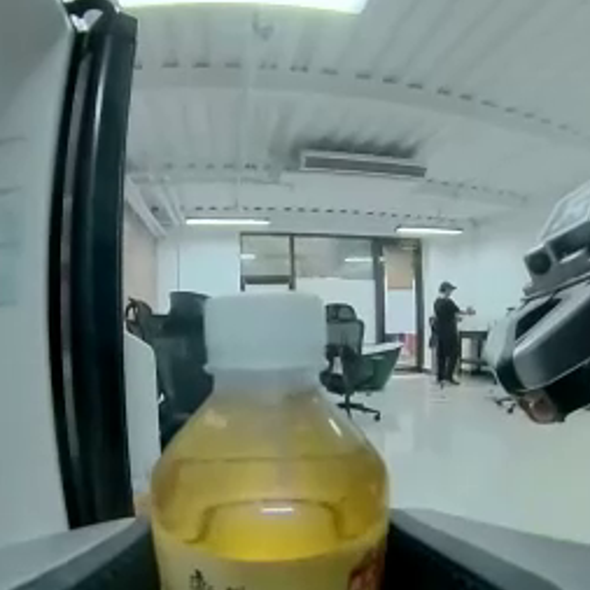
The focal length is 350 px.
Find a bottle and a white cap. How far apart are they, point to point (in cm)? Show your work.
Bottle: at (267, 495), depth: about 7.6 cm
White cap: at (257, 332), depth: about 8.6 cm
Offset across the image: about 3.7 cm
Depth offset = 8.6 - 7.6 = 1.0 cm
Total distance = sqrt(offset across the image^2 + depth offset^2) = sqrt(3.7^2 + 1.0^2) = 3.8 cm
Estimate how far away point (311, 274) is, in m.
4.86
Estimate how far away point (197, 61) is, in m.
2.34
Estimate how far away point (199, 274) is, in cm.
464.2
